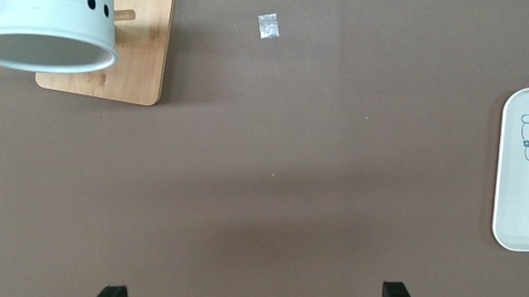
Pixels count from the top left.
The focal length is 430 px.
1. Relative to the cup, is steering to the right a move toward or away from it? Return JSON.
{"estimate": "away from"}
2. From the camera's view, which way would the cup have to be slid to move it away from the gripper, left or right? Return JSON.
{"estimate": "left"}
